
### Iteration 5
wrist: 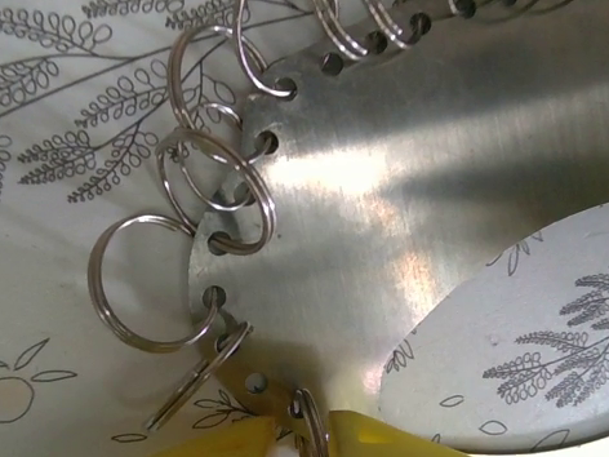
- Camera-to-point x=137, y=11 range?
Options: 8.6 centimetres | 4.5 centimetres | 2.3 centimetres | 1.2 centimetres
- 8.6 centimetres
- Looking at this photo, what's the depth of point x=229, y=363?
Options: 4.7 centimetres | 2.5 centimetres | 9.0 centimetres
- 9.0 centimetres
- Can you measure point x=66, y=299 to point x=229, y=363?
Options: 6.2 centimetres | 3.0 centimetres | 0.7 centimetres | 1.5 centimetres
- 3.0 centimetres

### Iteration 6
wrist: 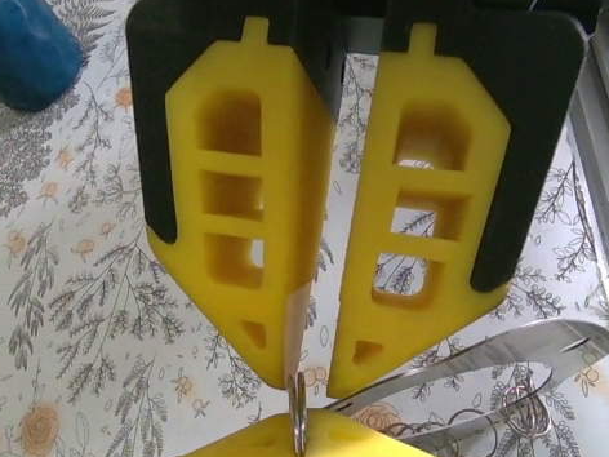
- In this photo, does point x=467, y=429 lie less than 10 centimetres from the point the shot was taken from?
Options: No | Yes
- No
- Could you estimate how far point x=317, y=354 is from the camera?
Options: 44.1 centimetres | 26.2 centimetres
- 26.2 centimetres
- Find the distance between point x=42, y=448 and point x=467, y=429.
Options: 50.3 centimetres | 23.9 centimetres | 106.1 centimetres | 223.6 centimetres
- 23.9 centimetres
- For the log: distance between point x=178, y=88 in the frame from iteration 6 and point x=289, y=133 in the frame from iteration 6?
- 1.8 centimetres
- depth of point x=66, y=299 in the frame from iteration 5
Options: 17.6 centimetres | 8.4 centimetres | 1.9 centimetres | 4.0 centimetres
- 8.4 centimetres
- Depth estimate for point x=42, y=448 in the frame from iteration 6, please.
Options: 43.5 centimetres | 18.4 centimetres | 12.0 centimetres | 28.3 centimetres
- 28.3 centimetres
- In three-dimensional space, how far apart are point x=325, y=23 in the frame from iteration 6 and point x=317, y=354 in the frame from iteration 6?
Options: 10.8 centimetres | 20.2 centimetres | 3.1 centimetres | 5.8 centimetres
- 20.2 centimetres
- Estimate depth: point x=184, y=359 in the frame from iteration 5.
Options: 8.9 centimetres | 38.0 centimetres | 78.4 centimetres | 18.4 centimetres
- 8.9 centimetres
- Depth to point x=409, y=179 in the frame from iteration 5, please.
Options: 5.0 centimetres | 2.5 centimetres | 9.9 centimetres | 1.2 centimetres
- 9.9 centimetres
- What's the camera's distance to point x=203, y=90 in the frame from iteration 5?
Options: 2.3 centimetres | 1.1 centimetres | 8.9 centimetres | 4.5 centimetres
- 8.9 centimetres
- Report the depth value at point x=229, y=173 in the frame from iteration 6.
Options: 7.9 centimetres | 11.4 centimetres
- 7.9 centimetres
